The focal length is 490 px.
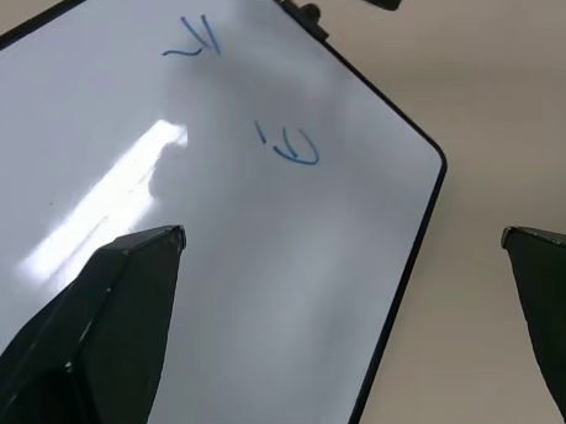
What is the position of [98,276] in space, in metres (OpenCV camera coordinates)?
(-0.027, 0.010, 0.073)

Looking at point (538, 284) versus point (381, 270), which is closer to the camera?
point (538, 284)

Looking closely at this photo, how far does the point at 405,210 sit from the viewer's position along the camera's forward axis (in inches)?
10.50

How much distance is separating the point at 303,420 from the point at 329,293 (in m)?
0.056

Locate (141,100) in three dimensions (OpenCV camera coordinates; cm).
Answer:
(-6.3, -5.0, 21.7)

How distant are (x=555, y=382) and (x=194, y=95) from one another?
193 mm

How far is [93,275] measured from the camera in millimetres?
74

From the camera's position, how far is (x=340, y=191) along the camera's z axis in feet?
0.828

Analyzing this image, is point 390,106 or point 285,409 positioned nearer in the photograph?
point 285,409

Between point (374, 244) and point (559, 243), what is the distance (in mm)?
167

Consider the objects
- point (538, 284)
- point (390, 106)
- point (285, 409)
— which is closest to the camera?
point (538, 284)

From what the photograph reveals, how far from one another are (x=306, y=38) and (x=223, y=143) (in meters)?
0.094

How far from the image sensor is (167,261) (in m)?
0.097

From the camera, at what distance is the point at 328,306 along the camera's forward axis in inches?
8.85

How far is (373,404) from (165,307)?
172mm

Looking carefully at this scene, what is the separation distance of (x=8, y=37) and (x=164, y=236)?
0.152 meters

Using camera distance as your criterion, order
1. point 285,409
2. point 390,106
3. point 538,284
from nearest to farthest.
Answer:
point 538,284, point 285,409, point 390,106

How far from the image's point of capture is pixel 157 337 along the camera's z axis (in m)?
0.086

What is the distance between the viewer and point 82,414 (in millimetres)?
63

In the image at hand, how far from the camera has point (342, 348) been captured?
22.1 centimetres

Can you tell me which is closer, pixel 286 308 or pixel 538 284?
pixel 538 284

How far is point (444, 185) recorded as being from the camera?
315 mm

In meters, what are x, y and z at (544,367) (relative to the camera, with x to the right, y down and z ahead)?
(0.048, 0.029, 0.086)
